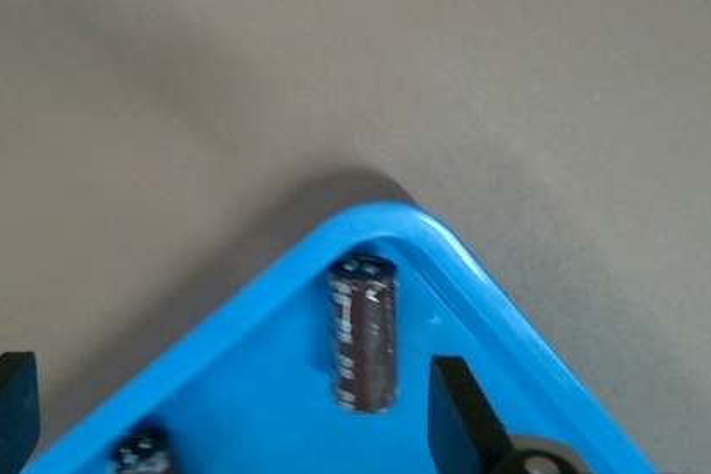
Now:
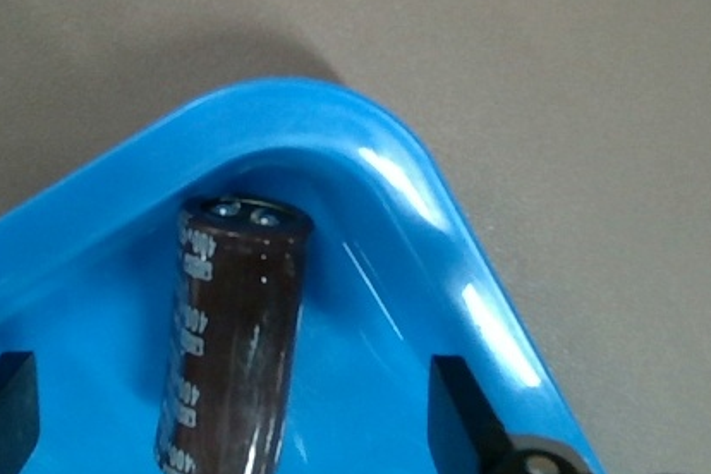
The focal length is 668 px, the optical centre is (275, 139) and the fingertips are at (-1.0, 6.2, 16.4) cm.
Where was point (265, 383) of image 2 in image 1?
[384, 353]
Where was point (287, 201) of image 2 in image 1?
[380, 255]
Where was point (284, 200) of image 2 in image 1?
[378, 255]
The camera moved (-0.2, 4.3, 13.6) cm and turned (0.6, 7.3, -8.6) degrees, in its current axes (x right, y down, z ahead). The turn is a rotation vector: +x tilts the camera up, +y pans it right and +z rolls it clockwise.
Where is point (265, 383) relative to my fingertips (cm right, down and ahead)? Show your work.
In image 1: (384, 353)
Lens distortion: small
With the camera's turn undone = (384, 353) rotated by (-0.6, -7.3, 8.6) degrees = (265, 366)
Parallax in y = 366 - 383 = -17 px
Pixels from centre = 366 - 139 = 227 px
Depth = (focal length · move down - pixels from centre · move ahead) / parallax = (668 · 4.3 - 227 · 13.6) / (-17) = (2872.4 - 3087.2) / (-17) = -214.8 / (-17) = 12.6 cm
Right of the camera = (x - centre x) · depth / focal length = (265 - 275) · 12.6 / 668 = -0.2 cm
Down from the camera = (y - centre y) · depth / focal length = (383 - 139) · 12.6 / 668 = 4.6 cm
Offset = (right, down, depth) - fingertips = (-0.2, 4.6, 12.6) - (-1.0, 6.2, 16.4) = (0.8, -1.6, -3.8) cm
If I closed now, would that point be between the fingertips? maybe
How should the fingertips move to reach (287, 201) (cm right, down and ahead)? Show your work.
In image 1: (380, 255)
Lens distortion: small
With the camera's turn undone = (380, 255) rotated by (-0.6, -7.3, 8.6) degrees = (276, 269)
Parallax in y = 269 - 201 = 68 px
Pixels from centre = 269 - 139 = 130 px
Depth = (focal length · move down - pixels from centre · move ahead) / parallax = (668 · 4.3 - 130 · 13.6) / 68 = (2872.4 - 1768) / 68 = 1104.4 / 68 = 16.2 cm
Right of the camera = (x - centre x) · depth / focal length = (287 - 275) · 16.2 / 668 = 0.3 cm
Down from the camera = (y - centre y) · depth / focal length = (201 - 139) · 16.2 / 668 = 1.5 cm
Offset = (right, down, depth) - fingertips = (0.3, 1.5, 16.2) - (-1.0, 6.2, 16.4) = (1.3, -4.7, -0.2) cm
If I closed now, would that point be between the fingertips? no
